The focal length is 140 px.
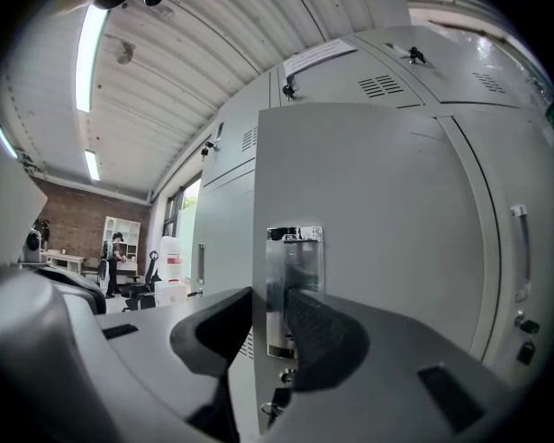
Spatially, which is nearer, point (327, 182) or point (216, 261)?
point (327, 182)

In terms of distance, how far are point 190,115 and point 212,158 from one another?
1781 millimetres

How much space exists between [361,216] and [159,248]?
1.636 m

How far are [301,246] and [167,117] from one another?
2.358 metres

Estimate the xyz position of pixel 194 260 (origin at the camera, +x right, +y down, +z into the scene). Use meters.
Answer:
(-0.235, 0.113, 0.344)

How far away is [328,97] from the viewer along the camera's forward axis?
0.199m

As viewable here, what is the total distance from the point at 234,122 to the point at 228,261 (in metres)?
0.421

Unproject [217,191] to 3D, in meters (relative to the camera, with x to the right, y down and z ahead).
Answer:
(-0.155, -0.079, 0.332)

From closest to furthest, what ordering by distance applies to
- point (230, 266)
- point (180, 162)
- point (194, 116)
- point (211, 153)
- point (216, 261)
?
point (230, 266)
point (216, 261)
point (211, 153)
point (194, 116)
point (180, 162)

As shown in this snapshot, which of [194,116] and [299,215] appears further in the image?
[194,116]

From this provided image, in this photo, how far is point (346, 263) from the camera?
0.104 m

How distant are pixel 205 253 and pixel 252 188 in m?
0.204

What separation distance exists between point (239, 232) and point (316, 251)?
18.5cm

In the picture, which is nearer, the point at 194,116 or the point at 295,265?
the point at 295,265

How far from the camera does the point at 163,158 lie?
2.005 metres

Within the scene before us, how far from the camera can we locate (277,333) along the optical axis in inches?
3.85

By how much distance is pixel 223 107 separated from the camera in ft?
1.545

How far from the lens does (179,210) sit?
7.944 ft

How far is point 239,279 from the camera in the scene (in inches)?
9.32

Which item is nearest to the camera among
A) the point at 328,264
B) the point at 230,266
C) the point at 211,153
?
the point at 328,264

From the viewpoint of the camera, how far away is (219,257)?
0.280 m

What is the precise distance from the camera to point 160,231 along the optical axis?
269.0cm

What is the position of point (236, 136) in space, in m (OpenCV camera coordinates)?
(-0.114, -0.242, 0.340)
